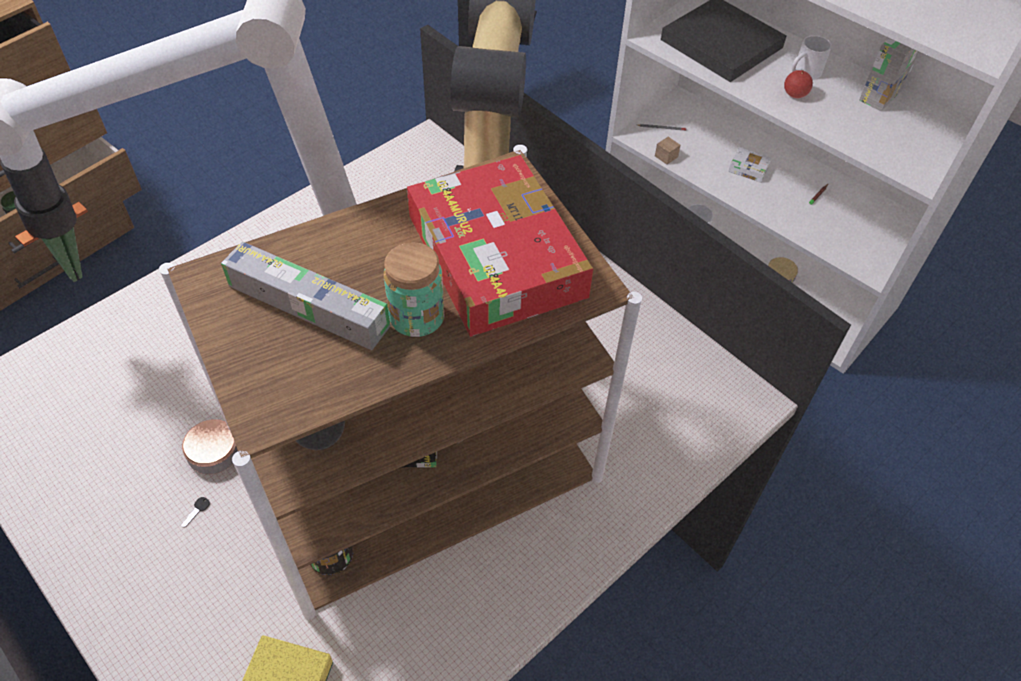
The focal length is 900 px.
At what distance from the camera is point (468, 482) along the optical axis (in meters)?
1.255

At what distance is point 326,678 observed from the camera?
1240 millimetres

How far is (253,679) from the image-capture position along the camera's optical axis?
121.0cm

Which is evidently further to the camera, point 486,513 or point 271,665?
point 486,513

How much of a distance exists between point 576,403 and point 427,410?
27.6 centimetres

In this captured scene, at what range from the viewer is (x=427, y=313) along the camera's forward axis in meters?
1.000

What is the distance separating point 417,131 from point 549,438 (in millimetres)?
894

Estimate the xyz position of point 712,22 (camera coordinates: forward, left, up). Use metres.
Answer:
(2.229, -0.499, 0.784)

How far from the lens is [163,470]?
1.430m

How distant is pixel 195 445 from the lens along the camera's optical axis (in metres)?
1.419

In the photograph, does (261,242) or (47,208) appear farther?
(47,208)

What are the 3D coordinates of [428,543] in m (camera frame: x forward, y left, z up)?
(1.358, 0.123, -0.305)

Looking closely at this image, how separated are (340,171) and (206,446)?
50.1 cm

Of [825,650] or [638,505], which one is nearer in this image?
[638,505]

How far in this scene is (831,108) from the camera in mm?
2100

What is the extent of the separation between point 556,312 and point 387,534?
507 mm

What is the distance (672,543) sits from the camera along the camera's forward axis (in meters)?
2.126
